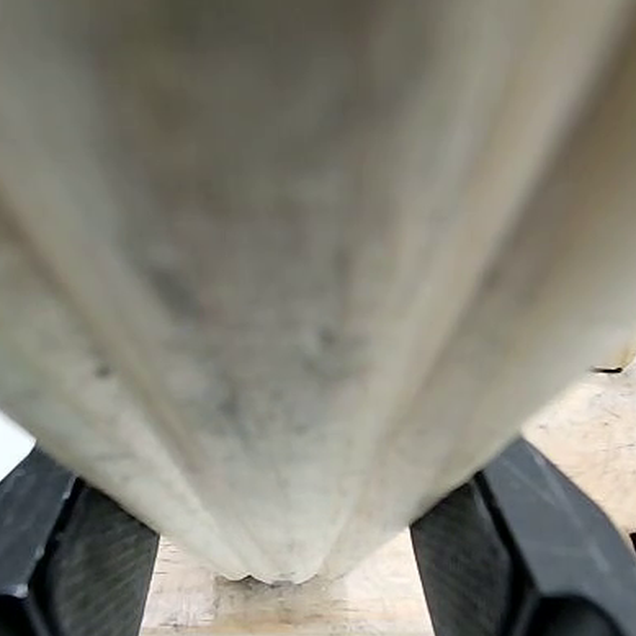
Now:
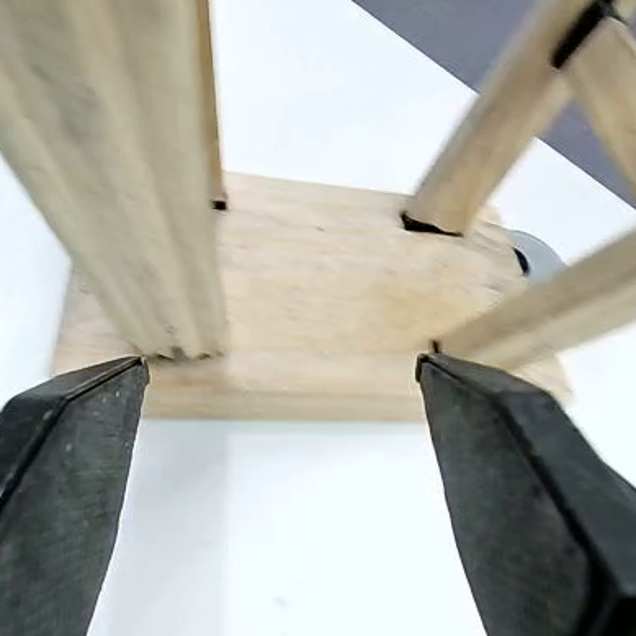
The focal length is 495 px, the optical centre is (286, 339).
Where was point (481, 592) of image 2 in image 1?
on the gripper
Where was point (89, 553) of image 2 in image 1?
on the gripper
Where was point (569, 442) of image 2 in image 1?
on the gripper
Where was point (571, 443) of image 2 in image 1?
on the gripper
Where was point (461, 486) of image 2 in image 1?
on the gripper
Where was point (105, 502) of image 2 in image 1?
on the gripper
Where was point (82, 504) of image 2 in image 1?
on the gripper
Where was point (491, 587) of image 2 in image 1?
on the gripper
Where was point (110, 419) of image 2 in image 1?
on the gripper
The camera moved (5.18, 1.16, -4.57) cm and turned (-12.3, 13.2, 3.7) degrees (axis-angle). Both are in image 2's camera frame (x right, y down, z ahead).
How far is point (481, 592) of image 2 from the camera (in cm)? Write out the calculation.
Match in image 1: it moves with the camera, so can't triangulate
Depth ≈ 7.4 cm
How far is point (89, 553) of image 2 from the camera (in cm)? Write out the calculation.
Match in image 1: it moves with the camera, so can't triangulate
Depth ≈ 7.5 cm
